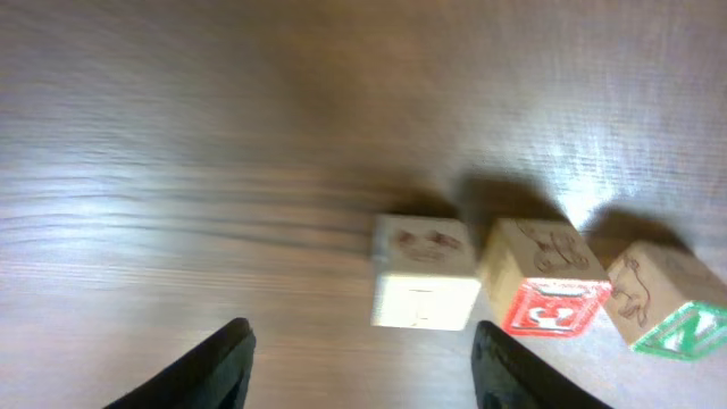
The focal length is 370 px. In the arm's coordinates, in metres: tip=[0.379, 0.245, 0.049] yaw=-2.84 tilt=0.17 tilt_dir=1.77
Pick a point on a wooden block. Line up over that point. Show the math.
Wooden block: at (427, 282)
Where the gripper would land: (363, 213)
Gap right in the image ≈ 0.021 m
Gap up in the image ≈ -0.004 m
Image right, in the arm's axes = (cos(yaw), sin(yaw)) = (cos(-2.84), sin(-2.84)) = (-0.955, -0.297)
Image up, in the arm's axes = (-sin(yaw), cos(yaw)) = (0.297, -0.955)
Move = gap right × image right + gap up × image up = 0.021 × (-0.955, -0.297) + (-0.004) × (0.297, -0.955) = (-0.021, -0.002) m
Goal = tip + move = (0.379, 0.245) + (-0.021, -0.002) = (0.358, 0.243) m
Distance to move = √((-0.021)² + (-0.002)²) = 0.021 m
Lined up before moving (within 0.02 m)? 0.021 ≥ 0.02, so no
